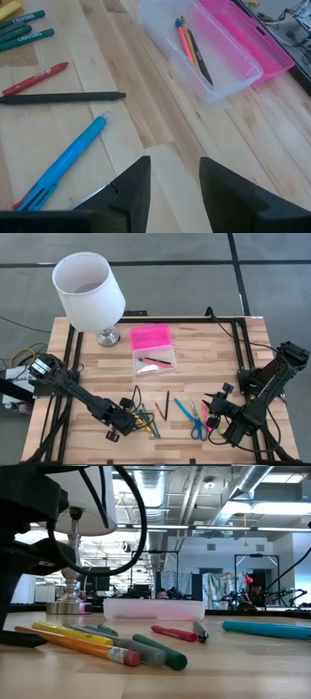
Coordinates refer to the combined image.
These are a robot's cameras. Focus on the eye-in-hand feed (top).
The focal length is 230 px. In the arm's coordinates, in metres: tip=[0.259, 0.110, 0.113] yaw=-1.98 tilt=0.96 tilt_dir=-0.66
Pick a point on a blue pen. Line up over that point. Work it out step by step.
Blue pen: at (67, 163)
Spot straight below the gripper: (118, 214)
Offset right in the picture ≈ -0.055 m
Offset up in the picture ≈ 0.042 m
Picture right, in the arm's axes = (cos(yaw), sin(yaw)) = (cos(-1.98), sin(-1.98)) = (-0.398, -0.917)
Picture up, in the arm's axes = (-sin(yaw), cos(yaw)) = (0.917, -0.398)
Move = offset right × picture right + offset up × picture up = -0.055 × (-0.398, -0.917) + 0.042 × (0.917, -0.398) = (0.060, 0.034) m
Goal = tip + move = (0.259, 0.110) + (0.060, 0.034) = (0.319, 0.144) m
Distance to move = √(0.060² + 0.034²) = 0.069 m
Lined up already (within 0.02 m)? 0.069 ≥ 0.02, so no
